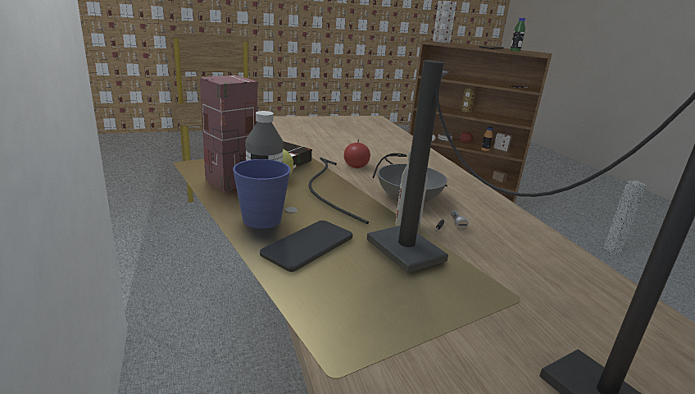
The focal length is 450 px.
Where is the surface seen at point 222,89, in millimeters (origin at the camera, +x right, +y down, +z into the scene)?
(-216, -186, 778)

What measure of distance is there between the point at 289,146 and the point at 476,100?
184.2 centimetres

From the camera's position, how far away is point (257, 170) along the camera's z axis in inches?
30.14

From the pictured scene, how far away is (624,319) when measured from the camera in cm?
41.8

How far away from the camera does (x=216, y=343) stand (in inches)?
60.16

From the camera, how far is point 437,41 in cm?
248.0

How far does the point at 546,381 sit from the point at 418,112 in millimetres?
355

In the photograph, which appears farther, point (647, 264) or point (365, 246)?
point (365, 246)

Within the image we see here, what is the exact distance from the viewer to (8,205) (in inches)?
25.04

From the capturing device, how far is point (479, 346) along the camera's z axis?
0.52 m

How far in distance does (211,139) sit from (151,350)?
0.96m

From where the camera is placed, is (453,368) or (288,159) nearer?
(453,368)

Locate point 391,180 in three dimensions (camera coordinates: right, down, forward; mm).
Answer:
(90, -34, 926)

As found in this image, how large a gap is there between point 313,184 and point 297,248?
0.27 m

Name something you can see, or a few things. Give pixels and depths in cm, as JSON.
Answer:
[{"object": "cup", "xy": [261, 193], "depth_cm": 69.7}, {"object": "phone", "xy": [306, 245], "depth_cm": 67.9}, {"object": "bolt", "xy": [460, 221], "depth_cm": 77.5}]

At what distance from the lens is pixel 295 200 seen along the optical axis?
0.84 meters

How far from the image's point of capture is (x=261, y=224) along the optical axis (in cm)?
72.9

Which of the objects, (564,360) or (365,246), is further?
(365,246)
